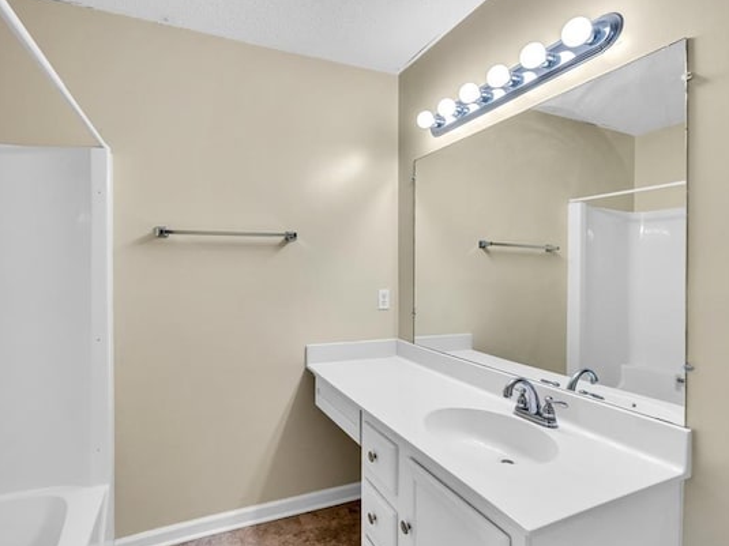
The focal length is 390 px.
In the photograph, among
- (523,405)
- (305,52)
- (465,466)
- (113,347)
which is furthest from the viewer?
(305,52)

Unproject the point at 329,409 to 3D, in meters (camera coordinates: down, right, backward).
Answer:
(0.61, -0.16, -1.75)

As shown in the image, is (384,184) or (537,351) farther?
(384,184)

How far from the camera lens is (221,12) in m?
1.62

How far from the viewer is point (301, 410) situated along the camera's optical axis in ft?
6.47

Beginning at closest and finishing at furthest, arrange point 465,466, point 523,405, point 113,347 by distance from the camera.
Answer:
1. point 465,466
2. point 523,405
3. point 113,347

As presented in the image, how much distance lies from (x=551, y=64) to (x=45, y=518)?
2359 mm

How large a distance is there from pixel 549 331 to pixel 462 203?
0.70 metres

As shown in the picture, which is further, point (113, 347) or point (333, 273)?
point (333, 273)

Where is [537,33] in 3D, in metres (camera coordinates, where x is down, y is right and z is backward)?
(-0.84, 0.61, -1.41)

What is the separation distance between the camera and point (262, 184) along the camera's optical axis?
1.86m

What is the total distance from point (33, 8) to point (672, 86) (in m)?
2.22

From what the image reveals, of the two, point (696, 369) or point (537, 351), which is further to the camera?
point (537, 351)

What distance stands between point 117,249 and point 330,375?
3.51 feet

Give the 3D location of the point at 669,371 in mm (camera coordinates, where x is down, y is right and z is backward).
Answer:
(260, 803, -1077)

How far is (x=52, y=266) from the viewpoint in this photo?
140 centimetres

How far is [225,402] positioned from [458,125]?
1666mm

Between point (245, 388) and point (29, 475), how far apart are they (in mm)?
840

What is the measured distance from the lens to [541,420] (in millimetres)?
1251

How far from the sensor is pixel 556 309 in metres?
1.39

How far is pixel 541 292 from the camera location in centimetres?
145

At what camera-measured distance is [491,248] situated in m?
1.68

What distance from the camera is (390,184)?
7.18 ft
